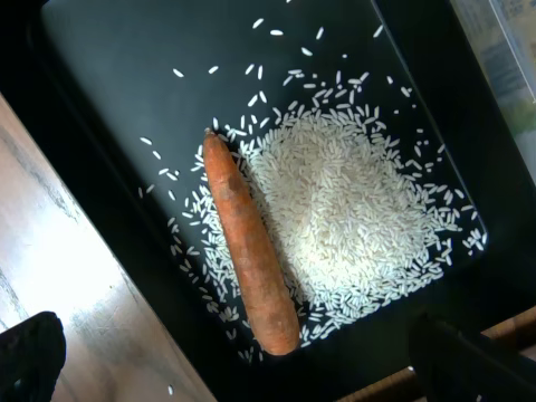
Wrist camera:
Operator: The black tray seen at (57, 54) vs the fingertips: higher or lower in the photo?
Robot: Higher.
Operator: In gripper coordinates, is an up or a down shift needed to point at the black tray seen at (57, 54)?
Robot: Up.
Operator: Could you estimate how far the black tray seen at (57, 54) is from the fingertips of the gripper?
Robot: About 7.2 inches.
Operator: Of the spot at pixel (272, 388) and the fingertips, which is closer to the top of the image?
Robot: The fingertips.
